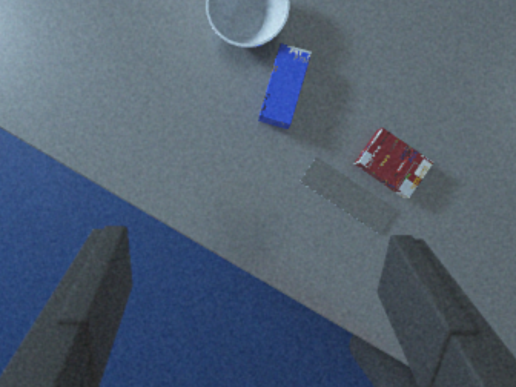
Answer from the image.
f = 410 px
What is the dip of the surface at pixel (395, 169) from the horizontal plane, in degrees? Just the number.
0

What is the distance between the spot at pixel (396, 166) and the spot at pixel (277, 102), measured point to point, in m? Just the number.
0.148

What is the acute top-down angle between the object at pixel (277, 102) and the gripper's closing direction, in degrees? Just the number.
76

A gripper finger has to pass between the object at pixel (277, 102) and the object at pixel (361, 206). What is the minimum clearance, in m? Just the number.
0.045

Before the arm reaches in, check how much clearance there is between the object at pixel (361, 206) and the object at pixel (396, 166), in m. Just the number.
0.015

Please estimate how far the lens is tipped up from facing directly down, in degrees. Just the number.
3

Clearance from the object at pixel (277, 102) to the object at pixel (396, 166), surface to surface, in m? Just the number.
0.084

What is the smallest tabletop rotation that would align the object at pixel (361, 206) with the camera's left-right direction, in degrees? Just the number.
34

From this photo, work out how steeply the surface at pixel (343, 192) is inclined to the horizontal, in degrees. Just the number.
0

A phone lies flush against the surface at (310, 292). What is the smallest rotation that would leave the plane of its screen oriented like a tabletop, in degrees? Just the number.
0

